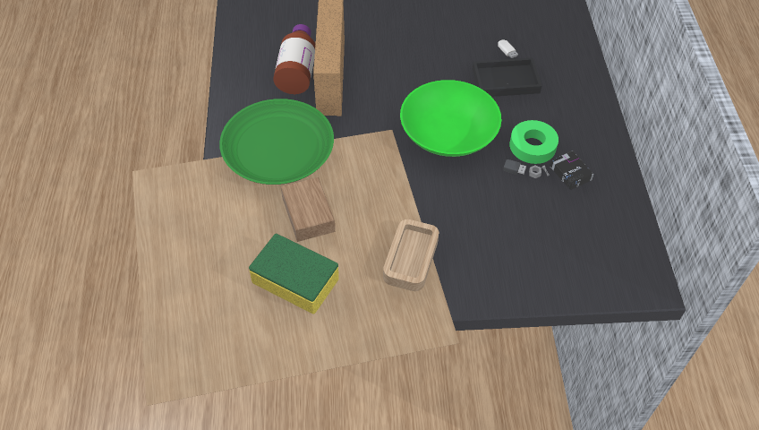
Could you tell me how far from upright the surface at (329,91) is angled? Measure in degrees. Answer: 0
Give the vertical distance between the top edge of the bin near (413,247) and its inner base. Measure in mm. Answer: 12
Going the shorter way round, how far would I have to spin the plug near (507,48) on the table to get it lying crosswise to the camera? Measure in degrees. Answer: 61
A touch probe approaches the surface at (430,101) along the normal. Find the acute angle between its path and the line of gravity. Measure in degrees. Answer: 40
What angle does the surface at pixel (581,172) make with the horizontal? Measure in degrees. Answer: 0
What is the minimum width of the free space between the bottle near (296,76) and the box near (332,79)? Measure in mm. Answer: 5
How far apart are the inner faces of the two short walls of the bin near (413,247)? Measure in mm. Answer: 79
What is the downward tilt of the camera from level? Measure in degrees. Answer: 53
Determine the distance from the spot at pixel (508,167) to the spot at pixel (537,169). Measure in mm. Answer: 43
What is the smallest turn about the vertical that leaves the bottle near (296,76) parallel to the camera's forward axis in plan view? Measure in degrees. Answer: 4
